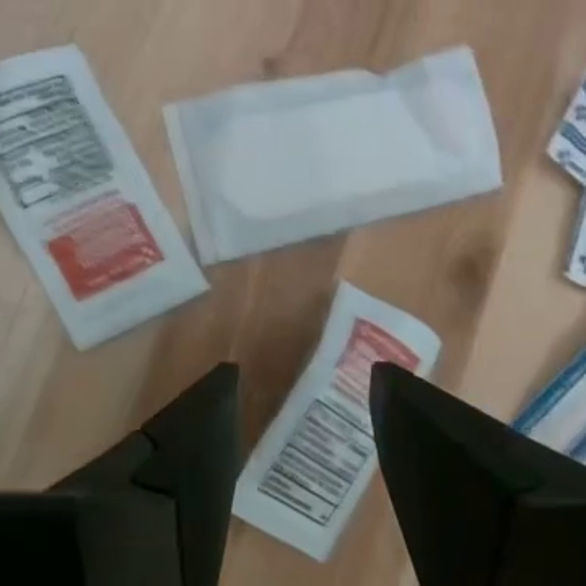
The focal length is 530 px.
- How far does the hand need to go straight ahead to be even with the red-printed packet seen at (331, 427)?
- 1.3 cm
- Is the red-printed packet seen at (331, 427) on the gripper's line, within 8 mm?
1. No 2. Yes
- 1
